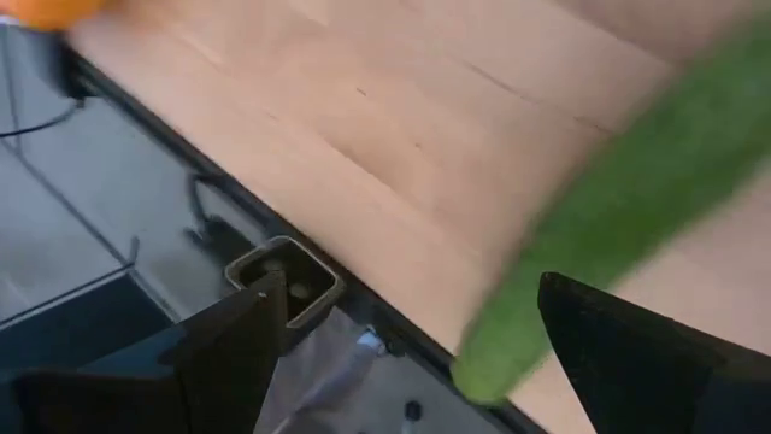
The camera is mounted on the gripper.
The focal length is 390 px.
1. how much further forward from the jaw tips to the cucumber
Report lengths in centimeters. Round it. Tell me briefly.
Roughly 2 cm.
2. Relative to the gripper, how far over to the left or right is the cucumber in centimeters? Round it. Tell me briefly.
Should be 7 cm to the right.
